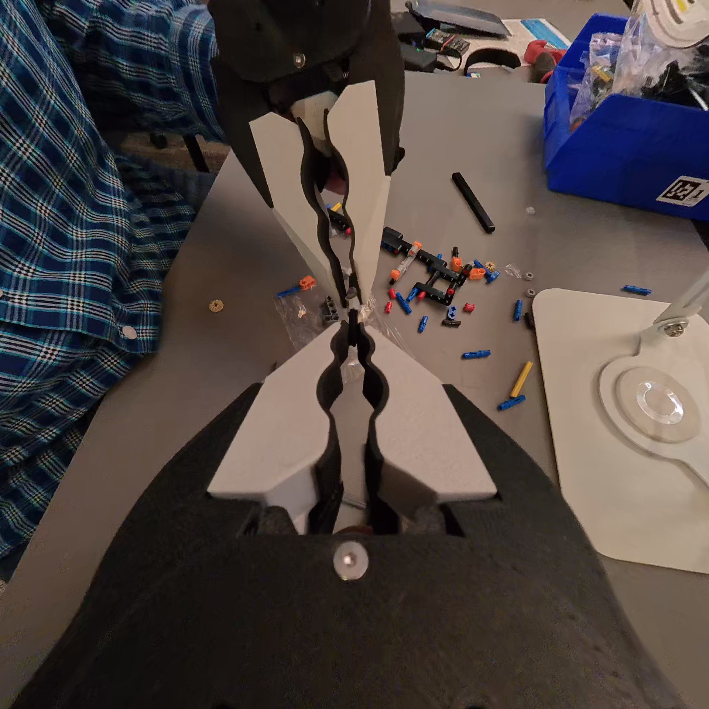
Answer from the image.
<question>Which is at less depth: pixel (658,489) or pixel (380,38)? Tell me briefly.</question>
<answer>Pixel (380,38) is nearer.</answer>
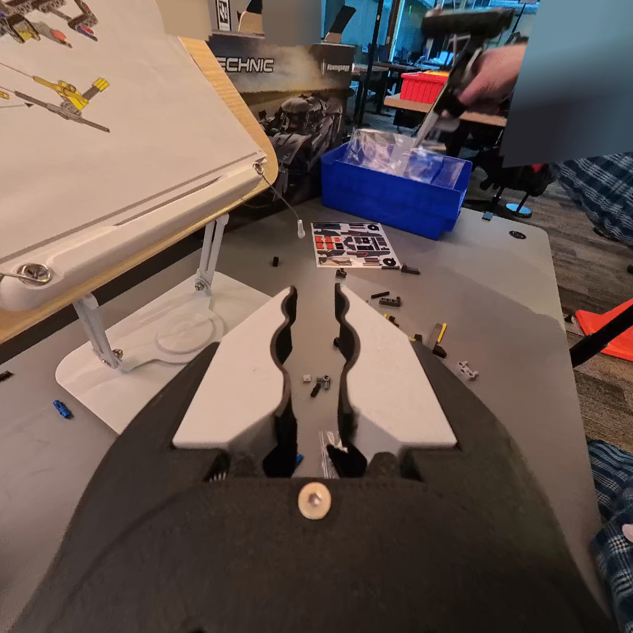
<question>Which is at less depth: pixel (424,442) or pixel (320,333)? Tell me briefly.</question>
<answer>Pixel (424,442) is nearer.</answer>
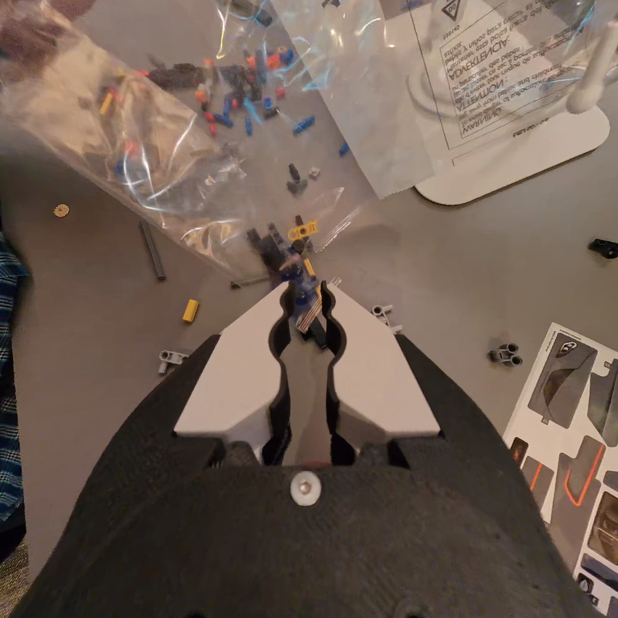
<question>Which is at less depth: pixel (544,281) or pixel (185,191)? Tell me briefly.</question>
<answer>Pixel (544,281) is nearer.</answer>
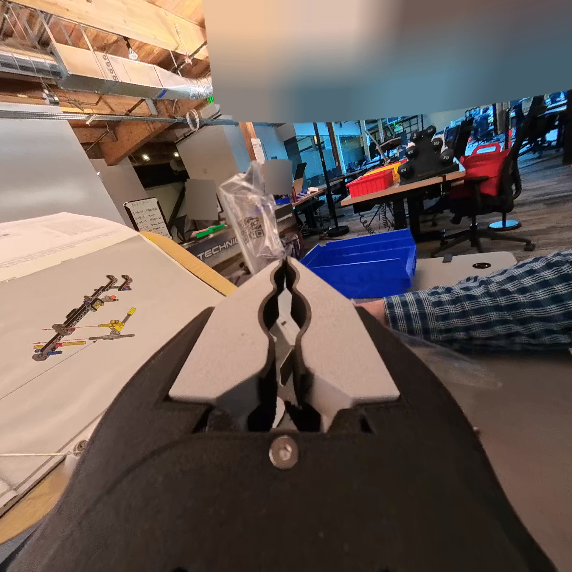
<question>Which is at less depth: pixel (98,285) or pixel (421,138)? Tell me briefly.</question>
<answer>Pixel (98,285) is nearer.</answer>
